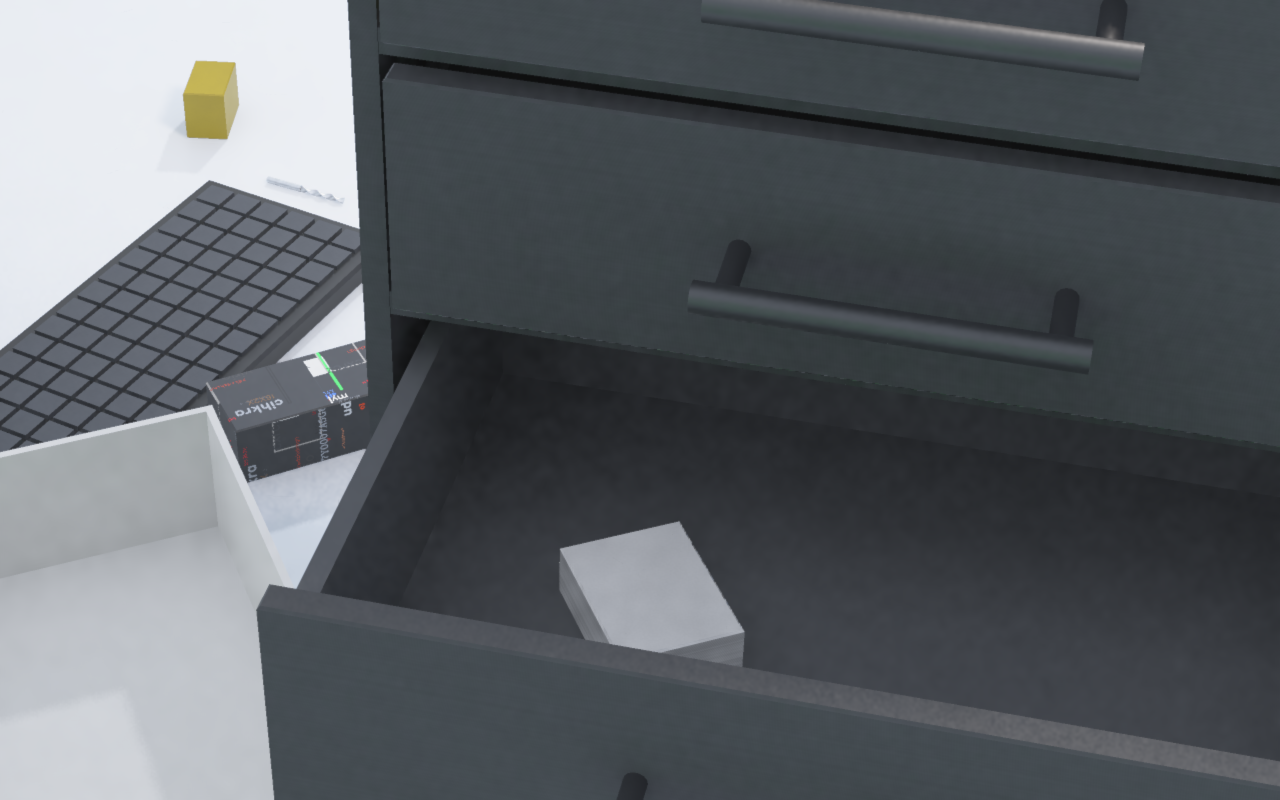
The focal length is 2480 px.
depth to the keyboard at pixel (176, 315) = 54 inches
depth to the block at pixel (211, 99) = 61 inches
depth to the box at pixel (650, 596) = 34 inches
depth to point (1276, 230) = 30 inches
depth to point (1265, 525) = 37 inches
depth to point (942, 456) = 38 inches
